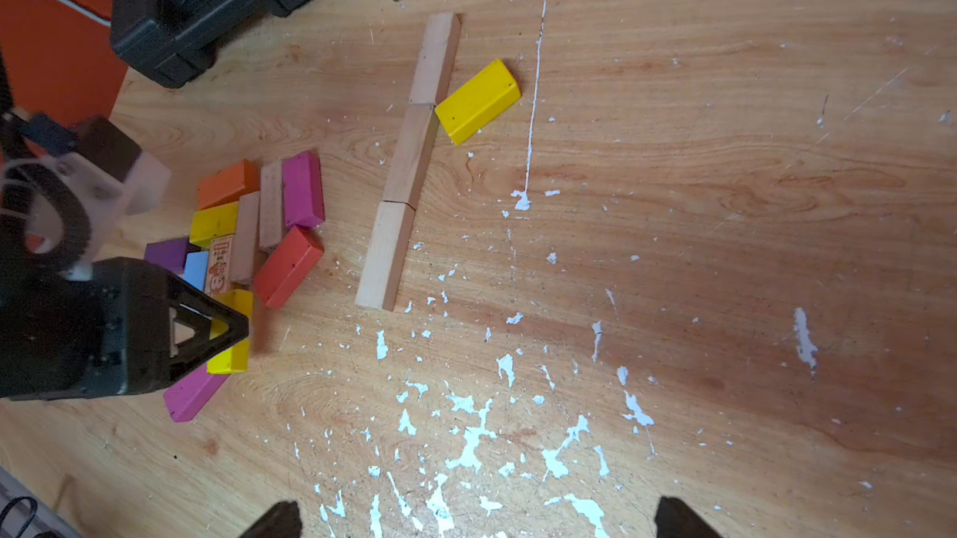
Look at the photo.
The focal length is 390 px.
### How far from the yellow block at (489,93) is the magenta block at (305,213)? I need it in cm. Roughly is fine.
They're about 17 cm apart.

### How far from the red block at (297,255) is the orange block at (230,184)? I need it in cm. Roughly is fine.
They're about 12 cm apart.

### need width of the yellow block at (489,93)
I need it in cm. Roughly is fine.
roughly 3 cm

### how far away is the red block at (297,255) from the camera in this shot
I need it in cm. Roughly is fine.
Depth: 32 cm.

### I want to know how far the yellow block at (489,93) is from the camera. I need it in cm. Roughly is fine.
About 29 cm from the camera.

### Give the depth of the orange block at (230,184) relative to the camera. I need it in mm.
It's about 368 mm away.

